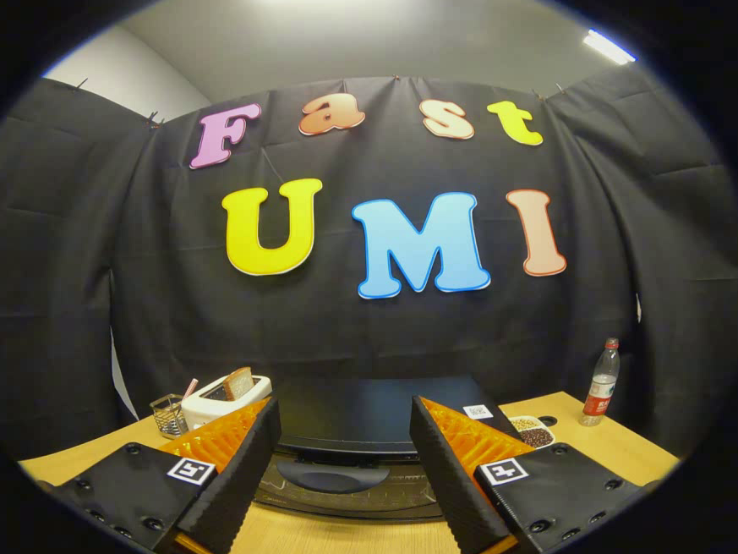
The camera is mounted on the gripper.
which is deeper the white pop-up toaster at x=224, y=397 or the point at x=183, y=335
The point at x=183, y=335
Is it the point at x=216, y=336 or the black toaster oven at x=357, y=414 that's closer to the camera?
The black toaster oven at x=357, y=414
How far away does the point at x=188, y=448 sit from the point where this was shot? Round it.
Approx. 0.07 m
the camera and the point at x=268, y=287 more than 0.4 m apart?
Yes
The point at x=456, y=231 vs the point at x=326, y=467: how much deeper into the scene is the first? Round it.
Approx. 0.53 m
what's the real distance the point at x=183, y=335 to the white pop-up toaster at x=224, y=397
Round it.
Approx. 0.43 m
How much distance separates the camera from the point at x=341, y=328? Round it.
Approx. 0.70 m
